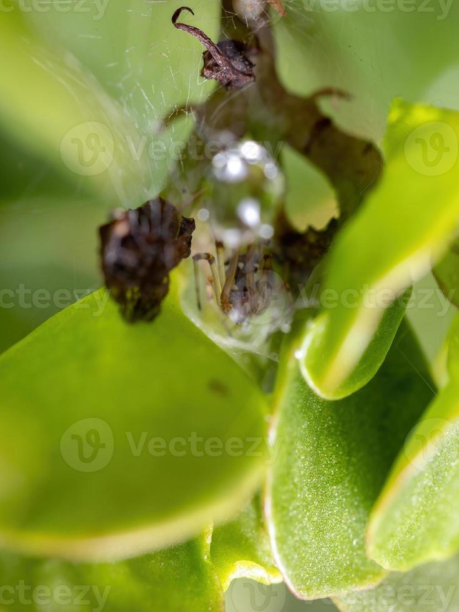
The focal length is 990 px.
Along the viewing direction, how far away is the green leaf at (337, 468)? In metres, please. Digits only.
0.054
